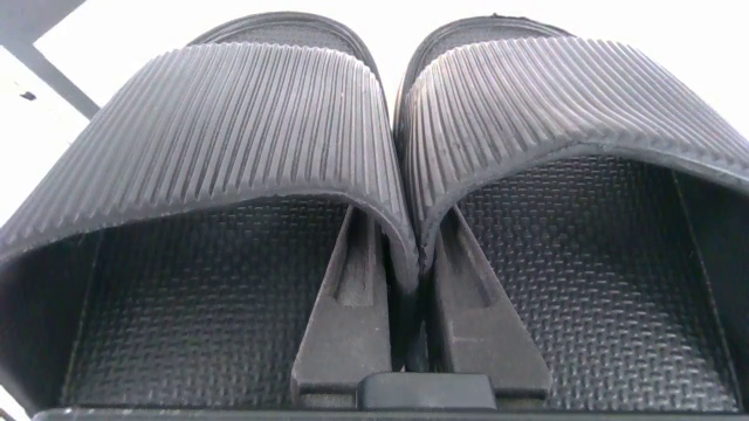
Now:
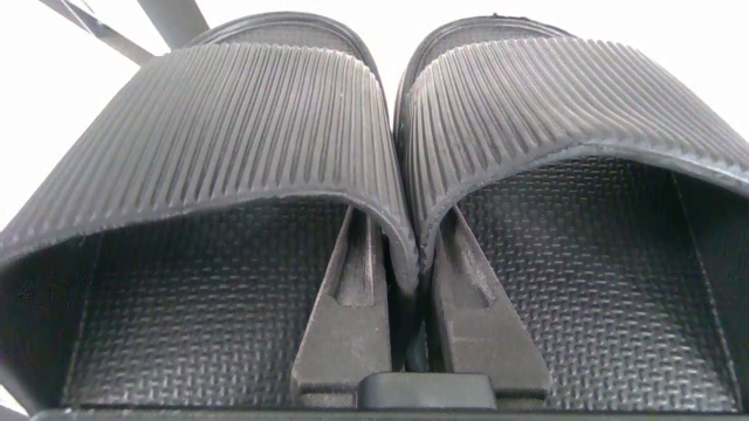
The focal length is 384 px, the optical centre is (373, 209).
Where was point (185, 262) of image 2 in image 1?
on the gripper
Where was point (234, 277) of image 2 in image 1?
moved
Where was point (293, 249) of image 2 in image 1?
moved
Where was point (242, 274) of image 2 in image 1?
moved
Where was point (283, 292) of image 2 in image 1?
moved
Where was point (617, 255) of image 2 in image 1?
moved
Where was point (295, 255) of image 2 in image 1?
moved
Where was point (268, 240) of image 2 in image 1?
moved
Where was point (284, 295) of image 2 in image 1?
moved
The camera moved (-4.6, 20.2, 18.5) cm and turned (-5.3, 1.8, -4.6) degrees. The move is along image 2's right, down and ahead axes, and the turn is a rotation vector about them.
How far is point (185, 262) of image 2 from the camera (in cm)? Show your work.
In image 1: it moves with the camera, so can't triangulate
Depth by eye ≈ 10.2 cm
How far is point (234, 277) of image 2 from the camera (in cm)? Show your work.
In image 1: it moved, so can't triangulate
Depth by eye ≈ 10.6 cm
